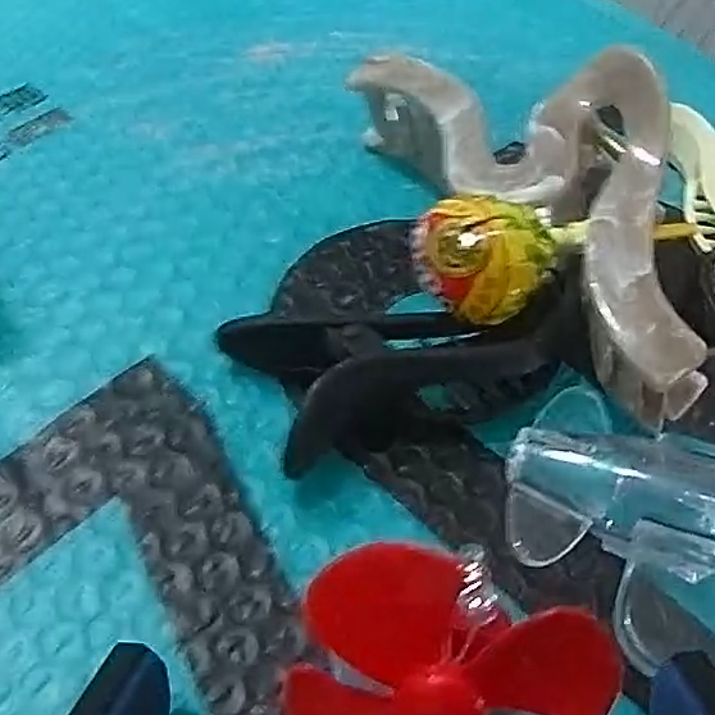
Which image half, left or right, should the arm drop a lid in so it is on the other side from the wrapped lollipop? Answer: Left
Suppose a half-photo thumbnail must exclude the wrapped lollipop. Which half, left or right, should it show? Answer: Left
